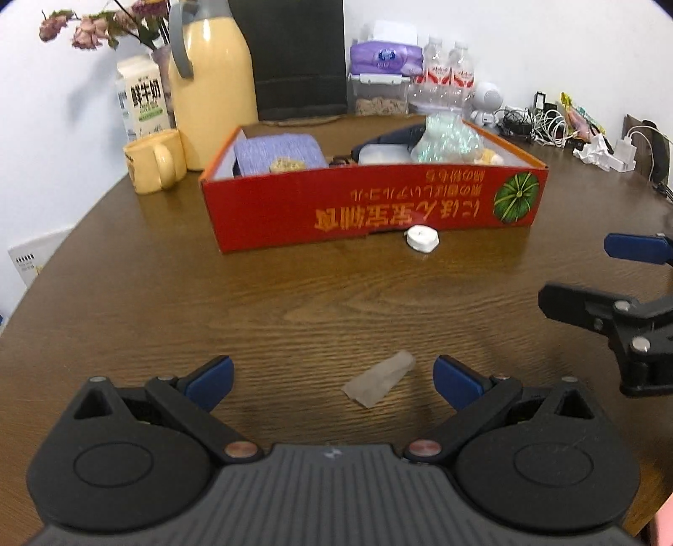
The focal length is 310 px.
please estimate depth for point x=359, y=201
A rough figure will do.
Somewhere near 252 mm.
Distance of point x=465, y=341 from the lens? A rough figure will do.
Its depth is about 189 mm.
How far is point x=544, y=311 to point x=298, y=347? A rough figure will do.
Estimated: 143 mm.
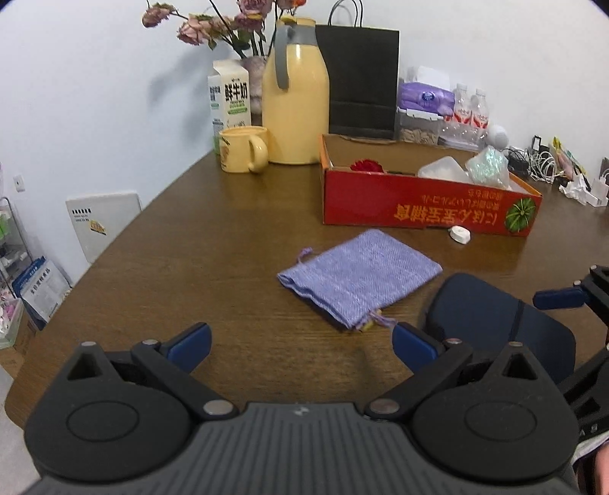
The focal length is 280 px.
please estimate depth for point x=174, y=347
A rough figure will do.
Somewhere near 106 mm.
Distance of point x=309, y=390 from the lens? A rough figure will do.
Its depth is about 171 mm.
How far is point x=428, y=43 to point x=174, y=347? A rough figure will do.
Estimated: 883 mm.
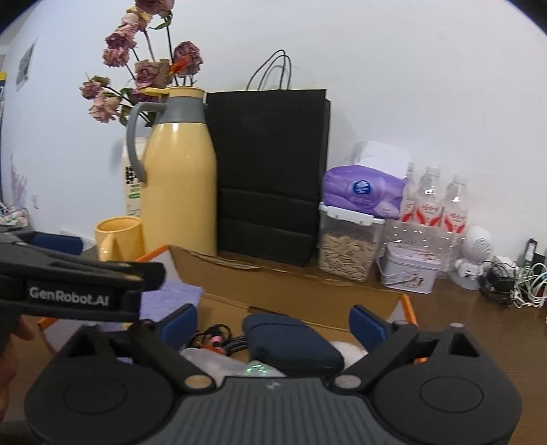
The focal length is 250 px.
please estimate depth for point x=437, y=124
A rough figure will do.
Somewhere near 410 mm.
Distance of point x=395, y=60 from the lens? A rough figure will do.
Its depth is about 388 mm.
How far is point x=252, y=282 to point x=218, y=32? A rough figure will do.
Estimated: 623 mm.
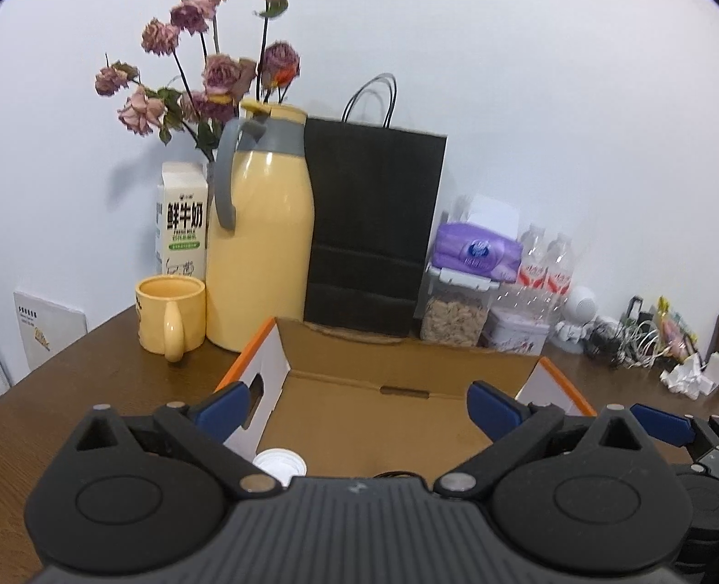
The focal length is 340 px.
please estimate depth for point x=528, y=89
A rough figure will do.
Somewhere near 531 mm.
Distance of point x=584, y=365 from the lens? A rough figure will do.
Its depth is about 547 mm.
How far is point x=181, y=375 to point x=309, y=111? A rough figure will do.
Estimated: 498 mm.
